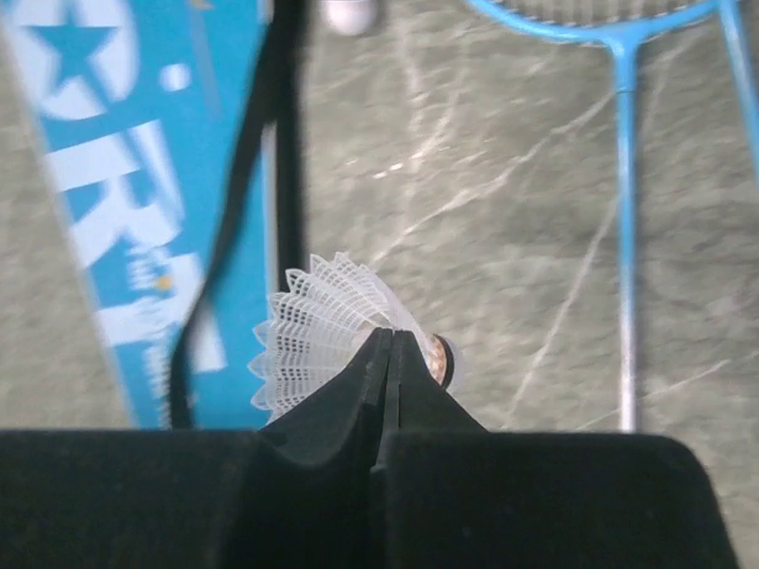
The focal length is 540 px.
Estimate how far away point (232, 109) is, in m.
0.320
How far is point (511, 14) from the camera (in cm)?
25.7
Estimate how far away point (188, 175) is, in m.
0.345
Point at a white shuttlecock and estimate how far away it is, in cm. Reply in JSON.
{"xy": [343, 19], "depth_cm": 27.4}
